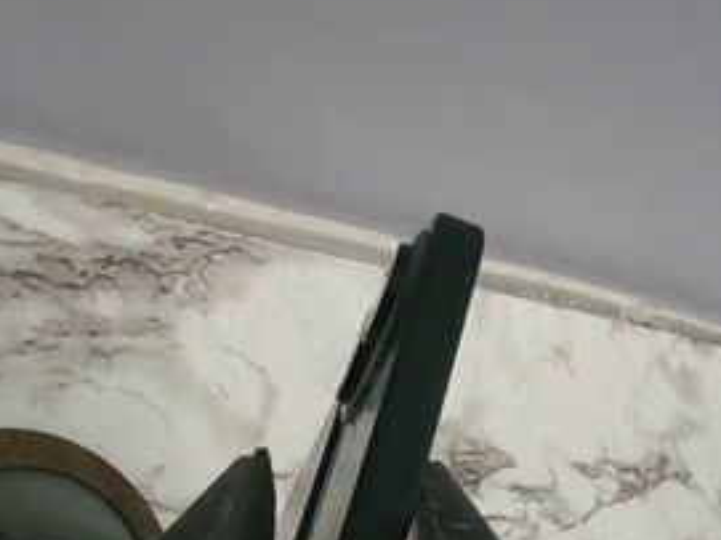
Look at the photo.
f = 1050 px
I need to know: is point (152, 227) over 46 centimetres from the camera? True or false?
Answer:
false
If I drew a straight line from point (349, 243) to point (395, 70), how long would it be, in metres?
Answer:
around 0.106 metres
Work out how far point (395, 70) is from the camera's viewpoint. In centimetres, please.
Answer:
around 29.4 centimetres
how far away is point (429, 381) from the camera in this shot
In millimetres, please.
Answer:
around 130 millimetres
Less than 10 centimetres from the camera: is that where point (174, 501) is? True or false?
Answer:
false
